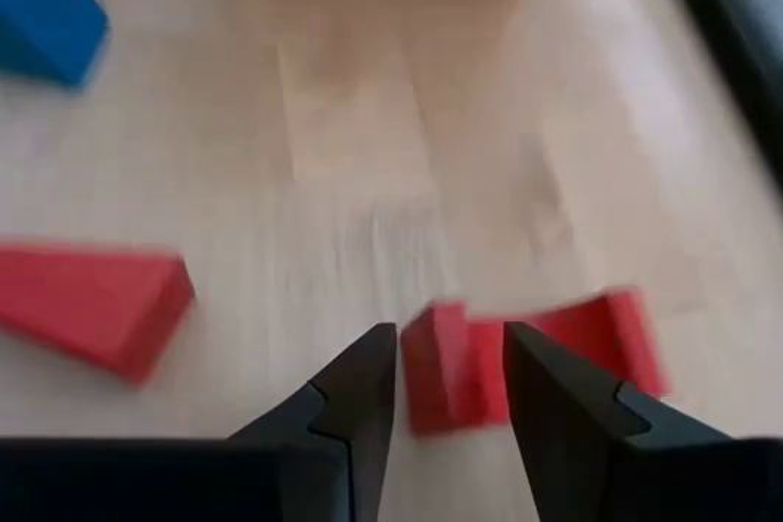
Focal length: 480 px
### Between the blue block located at 25,27 and the red arch block located at 487,372, which sits closer to the robot's fingertips?
red arch block

### Which way — left or right — should the gripper slide to line up with the red wedge?
left

### Moving the red wedge toward the blue block located at 25,27: up or down, as seen in the picture?
up

